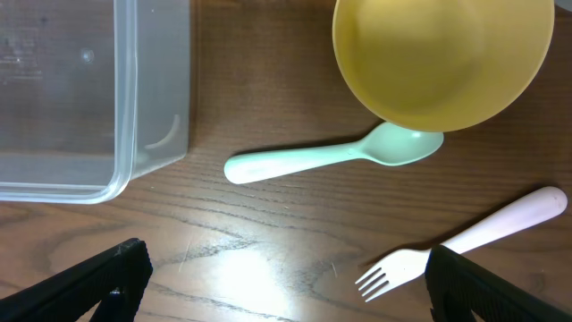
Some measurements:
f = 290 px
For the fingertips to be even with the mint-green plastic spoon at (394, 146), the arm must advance 122 millimetres.
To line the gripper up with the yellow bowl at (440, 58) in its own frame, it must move 52 millimetres up.
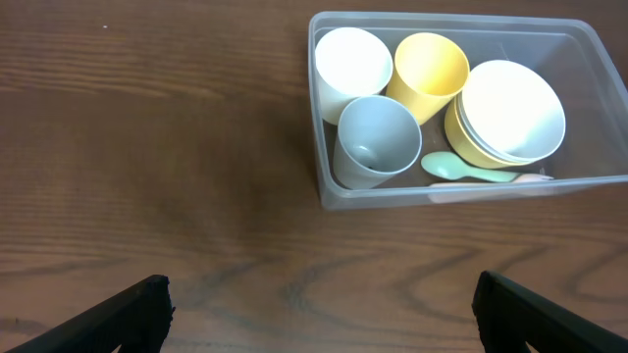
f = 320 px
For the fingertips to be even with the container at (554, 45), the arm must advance 318 millimetres.
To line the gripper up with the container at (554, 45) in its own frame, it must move 49 millimetres up.
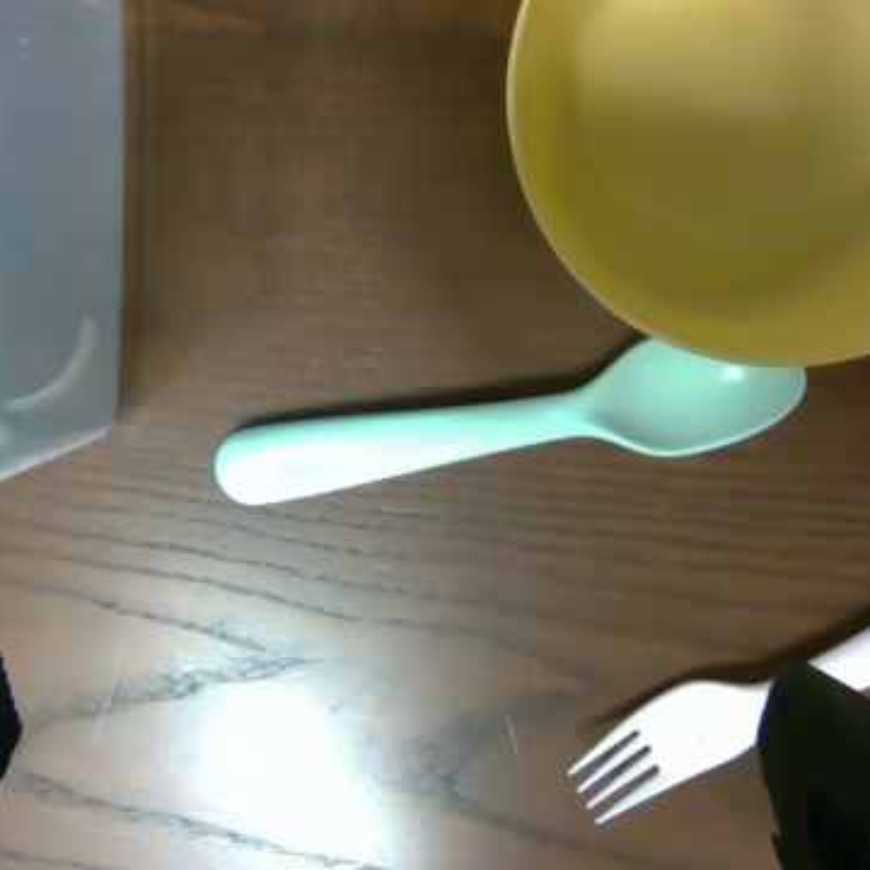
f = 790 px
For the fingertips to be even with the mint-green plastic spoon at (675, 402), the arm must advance 123 millimetres.
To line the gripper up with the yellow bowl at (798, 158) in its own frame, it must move 51 millimetres up.
